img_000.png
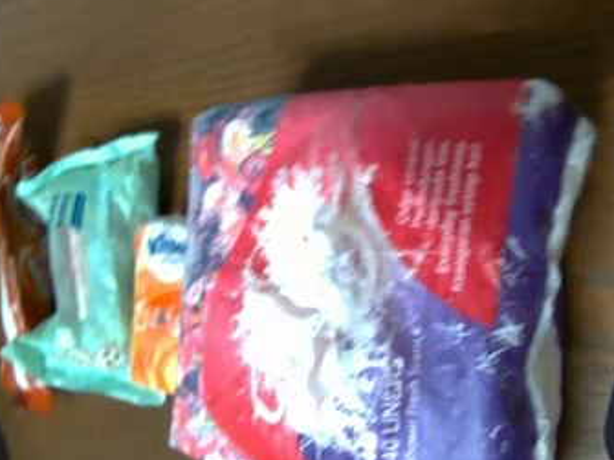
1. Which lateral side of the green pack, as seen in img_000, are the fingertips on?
right
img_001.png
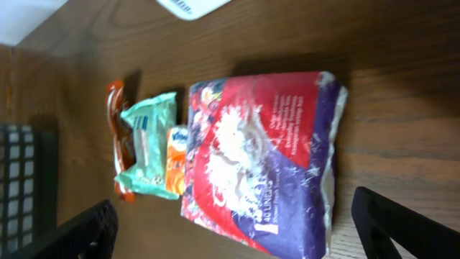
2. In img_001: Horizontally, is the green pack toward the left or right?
left
